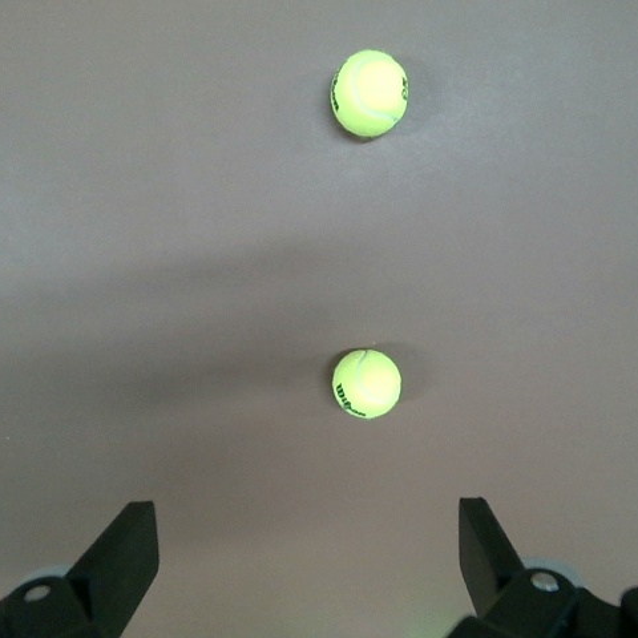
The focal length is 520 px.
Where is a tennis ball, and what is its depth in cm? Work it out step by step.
Position in the image: (370, 85)
Endpoints: (340, 123), (398, 65)
Span in pixels = sqrt((398 - 340)^2 + (123 - 65)^2) = 82 px
Real span: about 6.6 cm
Distance from the camera = focal length * real span / span in pixels = 520 * 6.6 / 82 = 41.9 cm
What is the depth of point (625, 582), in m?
0.628
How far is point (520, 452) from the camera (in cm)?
57.6
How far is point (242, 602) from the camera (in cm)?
62.4
